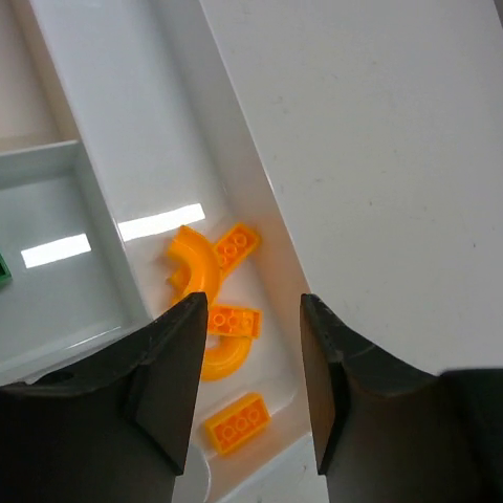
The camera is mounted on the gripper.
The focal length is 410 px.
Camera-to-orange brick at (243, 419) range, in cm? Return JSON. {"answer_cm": 20.8}
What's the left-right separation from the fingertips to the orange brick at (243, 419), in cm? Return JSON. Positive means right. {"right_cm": -1.0}
